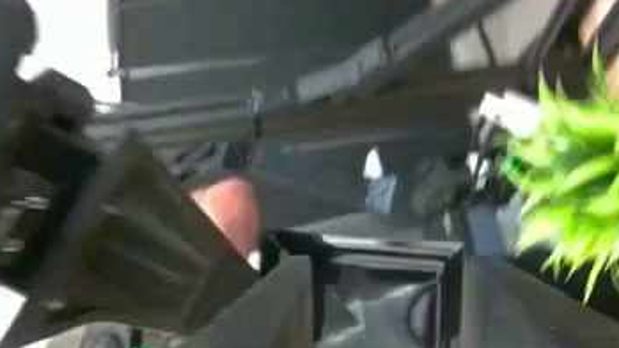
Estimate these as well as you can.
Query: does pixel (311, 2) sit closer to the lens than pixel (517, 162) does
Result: no
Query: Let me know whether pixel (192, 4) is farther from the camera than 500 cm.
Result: no
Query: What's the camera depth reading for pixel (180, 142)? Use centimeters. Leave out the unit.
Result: 45.0
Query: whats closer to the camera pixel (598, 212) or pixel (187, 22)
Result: pixel (598, 212)
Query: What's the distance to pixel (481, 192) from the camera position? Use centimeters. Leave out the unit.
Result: 69.2
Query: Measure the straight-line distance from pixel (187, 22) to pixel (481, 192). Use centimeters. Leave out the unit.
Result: 268.3
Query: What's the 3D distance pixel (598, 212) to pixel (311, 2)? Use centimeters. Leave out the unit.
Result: 303.4
